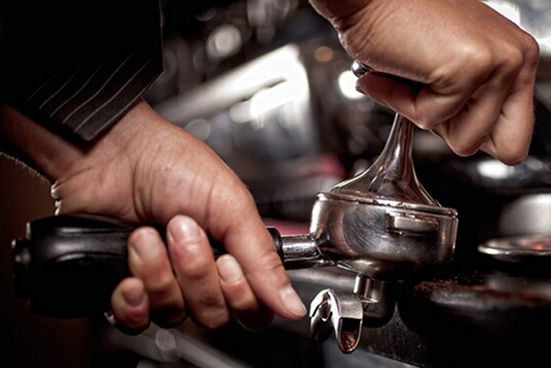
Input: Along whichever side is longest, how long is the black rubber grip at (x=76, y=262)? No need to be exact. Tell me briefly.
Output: Maybe 12 cm.
